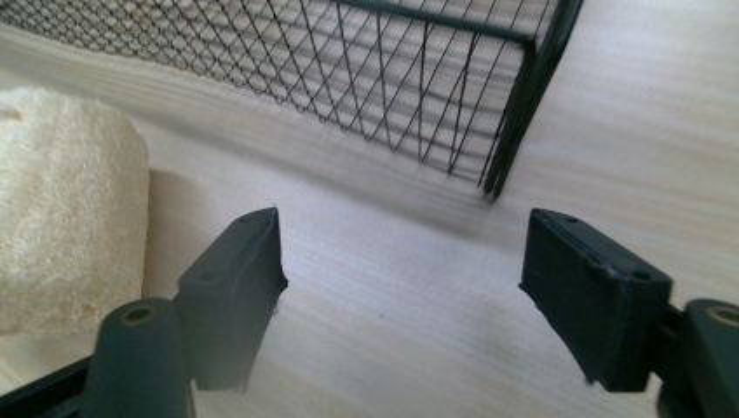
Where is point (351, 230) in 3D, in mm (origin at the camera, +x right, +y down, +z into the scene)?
(-7, 9, 157)

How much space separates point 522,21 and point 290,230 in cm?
15.9

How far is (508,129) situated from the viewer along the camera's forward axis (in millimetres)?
118

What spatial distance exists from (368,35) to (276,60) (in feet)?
0.171

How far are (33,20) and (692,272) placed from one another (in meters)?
0.393

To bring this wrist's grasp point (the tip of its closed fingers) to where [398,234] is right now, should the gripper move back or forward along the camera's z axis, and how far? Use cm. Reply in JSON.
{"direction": "forward", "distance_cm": 4.1}

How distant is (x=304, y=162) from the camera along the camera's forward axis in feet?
0.574

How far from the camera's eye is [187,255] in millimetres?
161

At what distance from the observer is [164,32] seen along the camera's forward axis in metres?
0.232

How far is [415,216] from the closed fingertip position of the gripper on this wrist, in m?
0.045

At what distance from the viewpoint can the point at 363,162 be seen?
17.1 centimetres

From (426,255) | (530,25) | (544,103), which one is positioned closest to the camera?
(426,255)

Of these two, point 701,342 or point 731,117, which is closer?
point 701,342

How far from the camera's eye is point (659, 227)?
141 mm

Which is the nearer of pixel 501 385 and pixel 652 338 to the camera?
pixel 652 338

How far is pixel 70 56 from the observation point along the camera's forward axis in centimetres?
23.3

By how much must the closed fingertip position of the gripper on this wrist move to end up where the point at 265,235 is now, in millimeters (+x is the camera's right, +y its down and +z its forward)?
(-32, 0, -26)

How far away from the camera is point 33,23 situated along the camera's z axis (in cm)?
25.5

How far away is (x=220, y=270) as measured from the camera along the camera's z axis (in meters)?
0.069

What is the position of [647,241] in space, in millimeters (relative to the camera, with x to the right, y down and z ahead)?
(104, 12, 140)

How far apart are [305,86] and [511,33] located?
0.125m

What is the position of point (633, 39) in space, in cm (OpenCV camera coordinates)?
(12.7, -8.1, 18.0)

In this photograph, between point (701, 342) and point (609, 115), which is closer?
point (701, 342)

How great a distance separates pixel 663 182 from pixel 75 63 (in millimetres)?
316

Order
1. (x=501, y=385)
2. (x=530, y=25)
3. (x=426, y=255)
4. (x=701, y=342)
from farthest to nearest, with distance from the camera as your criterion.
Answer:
(x=530, y=25), (x=426, y=255), (x=501, y=385), (x=701, y=342)

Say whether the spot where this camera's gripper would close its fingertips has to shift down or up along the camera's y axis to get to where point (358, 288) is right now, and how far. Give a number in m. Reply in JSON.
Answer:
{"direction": "down", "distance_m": 0.024}

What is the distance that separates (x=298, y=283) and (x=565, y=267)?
99 mm
